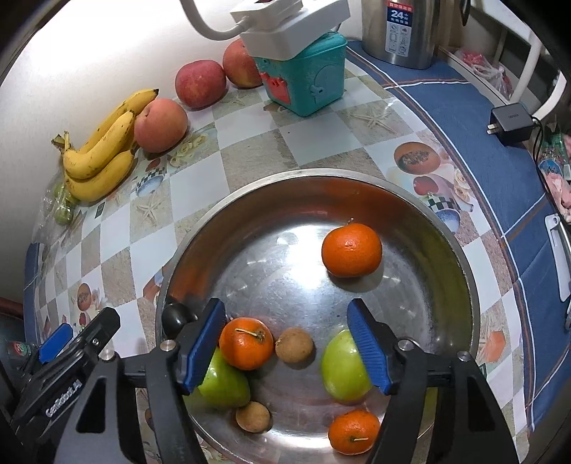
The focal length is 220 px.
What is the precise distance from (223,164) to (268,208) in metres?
0.085

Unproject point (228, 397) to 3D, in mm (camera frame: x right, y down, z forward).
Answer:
(-37, 103, 118)

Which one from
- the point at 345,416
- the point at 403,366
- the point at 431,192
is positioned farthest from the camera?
the point at 431,192

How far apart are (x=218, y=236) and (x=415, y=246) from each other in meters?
0.148

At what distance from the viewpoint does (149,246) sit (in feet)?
0.648

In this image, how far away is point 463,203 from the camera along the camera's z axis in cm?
14.9

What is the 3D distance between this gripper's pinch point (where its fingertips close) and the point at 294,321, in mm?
34

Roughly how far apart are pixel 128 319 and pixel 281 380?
0.560 feet

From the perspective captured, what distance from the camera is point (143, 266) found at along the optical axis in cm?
19.3

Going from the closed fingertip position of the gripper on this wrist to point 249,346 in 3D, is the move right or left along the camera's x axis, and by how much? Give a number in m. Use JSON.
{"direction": "left", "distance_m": 0.023}

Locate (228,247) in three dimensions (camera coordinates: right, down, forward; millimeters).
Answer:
(-44, 2, 169)

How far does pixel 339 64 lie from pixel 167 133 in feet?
0.674

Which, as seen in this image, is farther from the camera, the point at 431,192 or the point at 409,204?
the point at 431,192

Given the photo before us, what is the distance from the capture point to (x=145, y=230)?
205 mm

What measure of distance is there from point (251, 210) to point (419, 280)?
0.455 feet

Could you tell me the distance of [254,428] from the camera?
0.384 feet

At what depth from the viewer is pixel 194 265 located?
15.8 cm

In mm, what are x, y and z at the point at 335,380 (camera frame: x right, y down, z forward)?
(30, 80, 109)

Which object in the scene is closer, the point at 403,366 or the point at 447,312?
the point at 403,366

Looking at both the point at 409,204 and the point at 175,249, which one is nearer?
the point at 409,204

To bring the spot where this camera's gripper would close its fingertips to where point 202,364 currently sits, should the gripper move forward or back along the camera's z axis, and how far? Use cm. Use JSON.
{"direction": "back", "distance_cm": 5.6}

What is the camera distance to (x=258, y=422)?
11.9cm

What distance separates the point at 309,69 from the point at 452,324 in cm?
23.8

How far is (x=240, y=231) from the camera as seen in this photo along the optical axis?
168 millimetres

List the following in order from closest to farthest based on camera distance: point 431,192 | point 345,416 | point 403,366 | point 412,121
1. point 403,366
2. point 345,416
3. point 431,192
4. point 412,121

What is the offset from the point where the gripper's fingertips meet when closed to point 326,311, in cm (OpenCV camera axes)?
(3.0, 1.2, 2.4)

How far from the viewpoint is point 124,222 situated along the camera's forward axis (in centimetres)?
21.4
